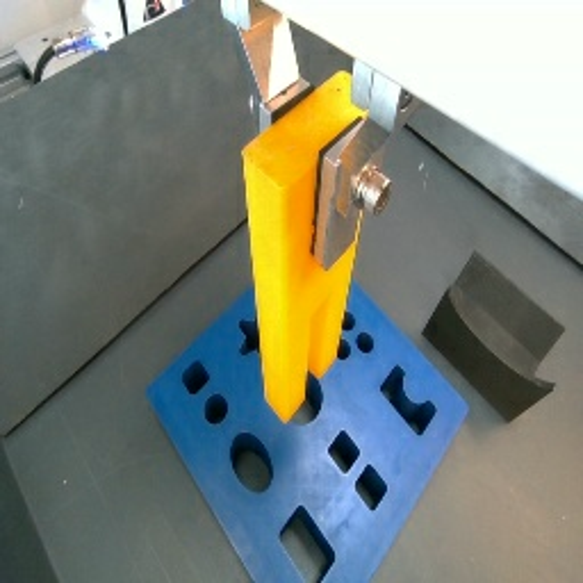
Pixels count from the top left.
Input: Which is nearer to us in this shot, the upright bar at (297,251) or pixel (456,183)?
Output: The upright bar at (297,251)
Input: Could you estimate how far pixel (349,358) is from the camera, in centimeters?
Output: 36.9cm
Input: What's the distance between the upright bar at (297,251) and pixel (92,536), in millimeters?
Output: 330mm
